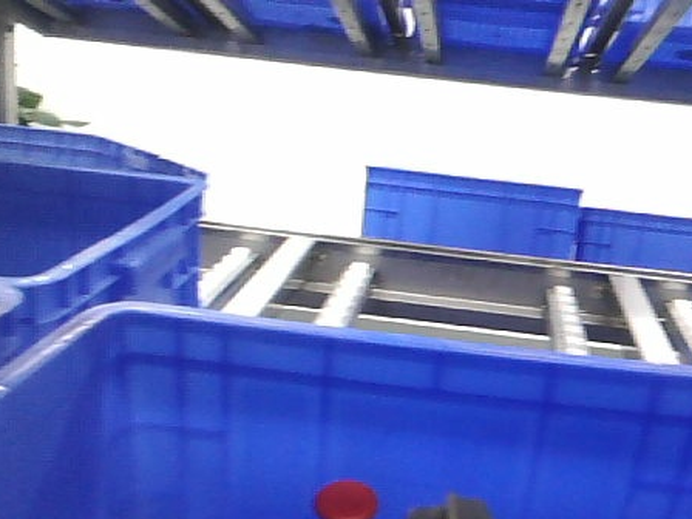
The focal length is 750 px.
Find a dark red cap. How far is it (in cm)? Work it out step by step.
Pixel: (346, 502)
Edges: (315, 504), (377, 504)
Apparent size = 377 - 315 = 62 px
Real size: about 3.6 cm
Distance from the camera = focal length * real size / apparent size = 750 * 3.6 / 62 = 43.5 cm
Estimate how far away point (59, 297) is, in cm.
50.4
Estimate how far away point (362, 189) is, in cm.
131.2
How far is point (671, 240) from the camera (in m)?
1.528
